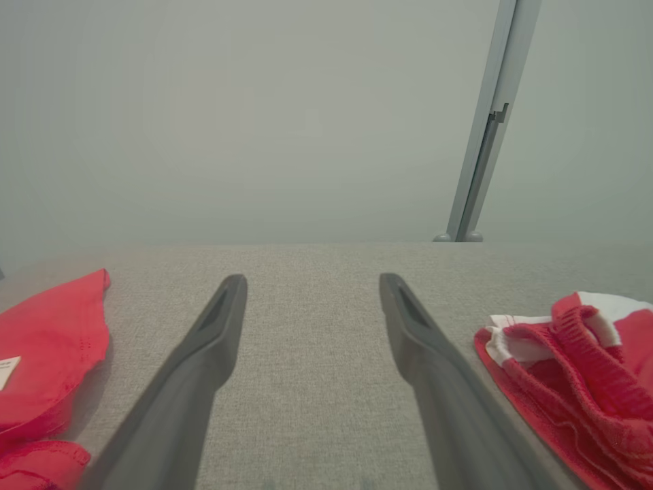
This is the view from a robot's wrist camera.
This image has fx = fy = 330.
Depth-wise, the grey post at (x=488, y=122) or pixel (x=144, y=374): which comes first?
Pixel (x=144, y=374) is closer.
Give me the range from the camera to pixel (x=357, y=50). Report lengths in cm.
Somewhere near 56.7 centimetres.
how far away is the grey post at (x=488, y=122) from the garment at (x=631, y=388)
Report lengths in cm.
Somewhere around 61.5 centimetres.
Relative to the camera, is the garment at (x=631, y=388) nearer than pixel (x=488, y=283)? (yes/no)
yes
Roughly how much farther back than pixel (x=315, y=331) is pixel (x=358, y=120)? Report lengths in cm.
Estimated 36.0 centimetres.
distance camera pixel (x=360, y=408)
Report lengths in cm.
The camera is 19.9 centimetres from pixel (x=360, y=408).
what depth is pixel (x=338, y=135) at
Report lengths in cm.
It's about 62.6 centimetres away.
